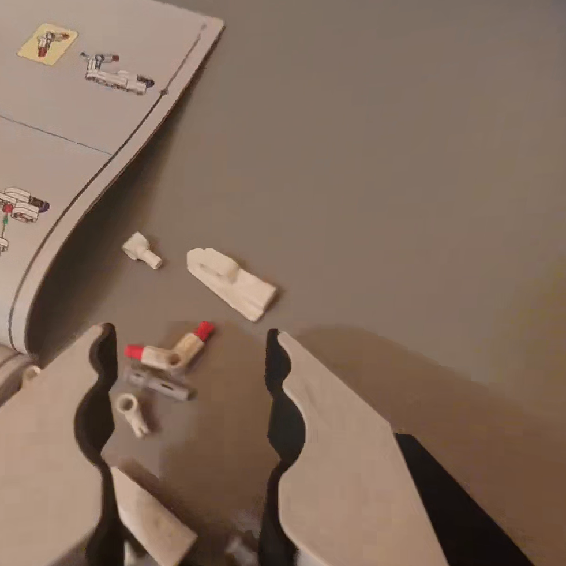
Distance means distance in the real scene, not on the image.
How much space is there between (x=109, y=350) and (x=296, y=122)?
0.14 m

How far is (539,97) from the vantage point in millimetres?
235

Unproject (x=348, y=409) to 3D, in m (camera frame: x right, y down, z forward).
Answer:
(0.013, 0.028, 0.099)

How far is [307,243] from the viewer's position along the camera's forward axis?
19.4cm

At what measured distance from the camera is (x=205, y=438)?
0.508 feet

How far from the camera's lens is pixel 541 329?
188 millimetres

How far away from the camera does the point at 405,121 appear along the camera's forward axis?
0.22m

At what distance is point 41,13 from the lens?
0.23m

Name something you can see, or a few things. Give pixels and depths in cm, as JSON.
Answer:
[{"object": "white pin connector", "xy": [133, 413], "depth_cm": 14.9}, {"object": "small white peg", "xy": [142, 250], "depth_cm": 17.9}, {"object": "grey table", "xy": [426, 123], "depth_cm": 22.5}]

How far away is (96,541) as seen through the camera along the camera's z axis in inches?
2.36

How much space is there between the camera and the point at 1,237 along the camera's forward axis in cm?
15.1

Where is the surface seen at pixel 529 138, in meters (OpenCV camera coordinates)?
(0.094, -0.052, 0.225)
